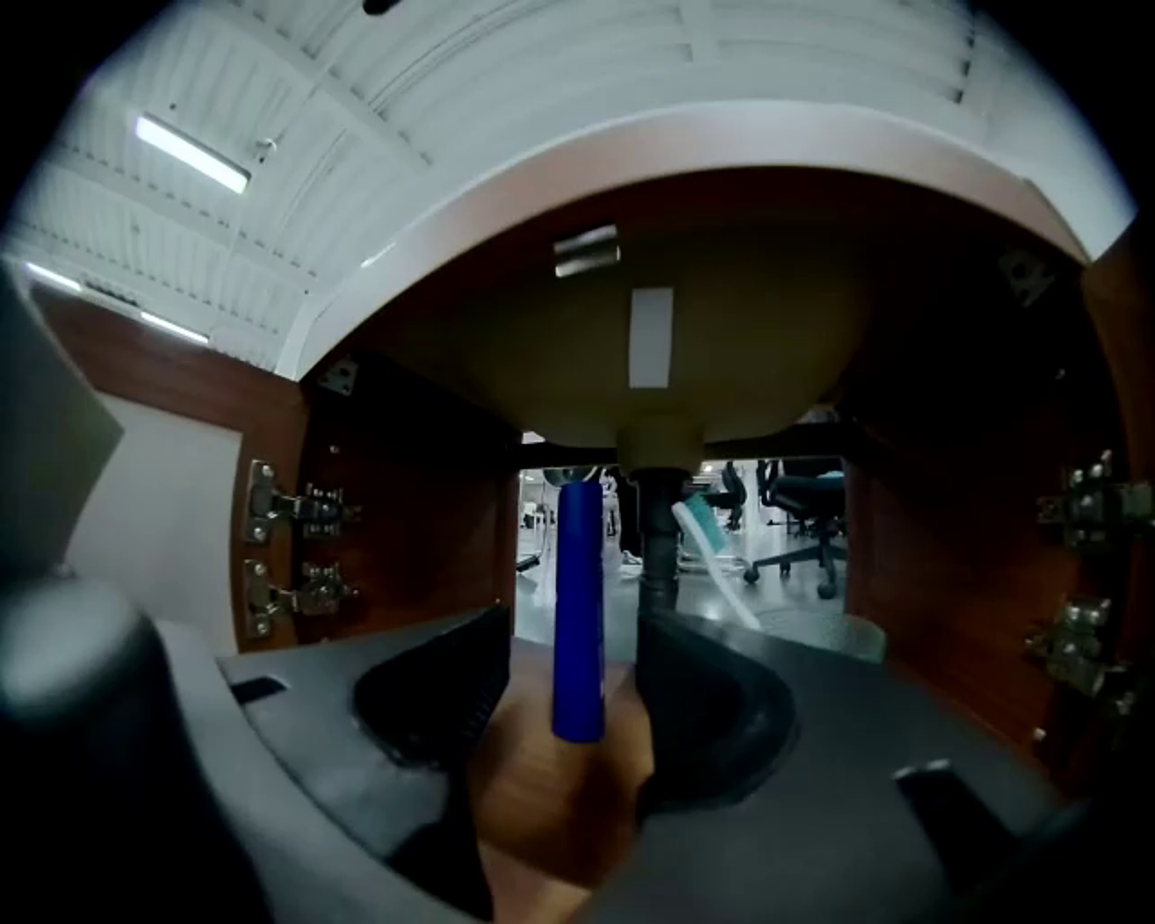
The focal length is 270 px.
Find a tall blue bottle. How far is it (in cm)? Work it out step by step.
Pixel: (578, 616)
Opposite edges: (554, 606), (603, 604)
Size in pixels = sqrt((603 - 554)^2 + (606 - 604)^2) = 49 px
Real size: about 2.8 cm
Depth = focal length * real size / size in pixels = 270 * 2.8 / 49 = 15.4 cm
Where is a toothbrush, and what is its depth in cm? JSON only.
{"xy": [708, 551], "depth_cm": 12.3}
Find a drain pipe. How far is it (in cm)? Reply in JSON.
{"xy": [659, 544], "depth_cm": 21.6}
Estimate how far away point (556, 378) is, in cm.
20.3
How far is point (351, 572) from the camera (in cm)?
22.3
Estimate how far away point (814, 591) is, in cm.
81.9
